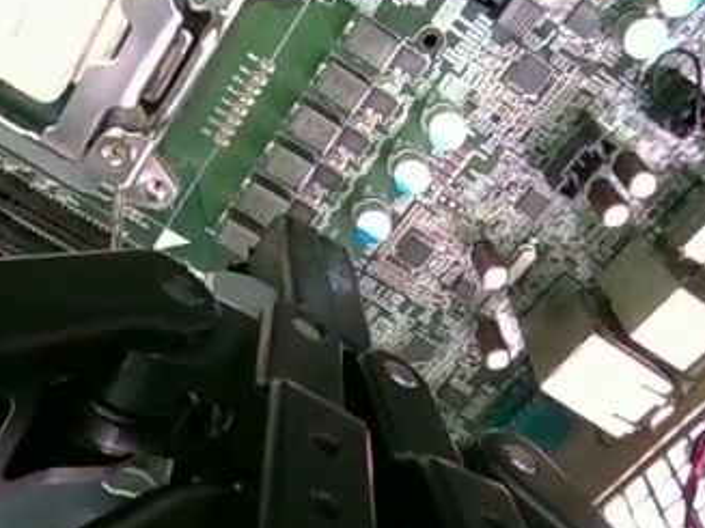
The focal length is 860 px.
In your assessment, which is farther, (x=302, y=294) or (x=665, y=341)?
(x=665, y=341)

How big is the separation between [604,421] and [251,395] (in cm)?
11.5

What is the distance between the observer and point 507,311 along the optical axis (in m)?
0.213

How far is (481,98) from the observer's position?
190 millimetres

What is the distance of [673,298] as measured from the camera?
181 millimetres

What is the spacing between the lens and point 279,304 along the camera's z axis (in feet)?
0.394

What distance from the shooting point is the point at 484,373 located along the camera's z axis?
0.221 m

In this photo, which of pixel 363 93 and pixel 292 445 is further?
pixel 363 93

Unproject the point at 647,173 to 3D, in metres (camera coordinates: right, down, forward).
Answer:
(0.060, -0.018, 0.186)

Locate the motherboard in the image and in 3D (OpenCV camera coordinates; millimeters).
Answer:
[455,52], at (21, -44, 186)

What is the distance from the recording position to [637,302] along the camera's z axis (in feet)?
0.620

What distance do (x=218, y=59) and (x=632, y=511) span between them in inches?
5.09

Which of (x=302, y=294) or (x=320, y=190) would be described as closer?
(x=302, y=294)

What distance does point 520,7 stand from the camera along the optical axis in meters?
0.164

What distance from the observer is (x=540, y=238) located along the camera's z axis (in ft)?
0.672

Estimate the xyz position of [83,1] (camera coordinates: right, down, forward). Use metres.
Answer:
(-0.055, -0.053, 0.171)

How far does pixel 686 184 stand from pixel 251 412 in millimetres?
137

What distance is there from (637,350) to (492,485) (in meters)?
0.096
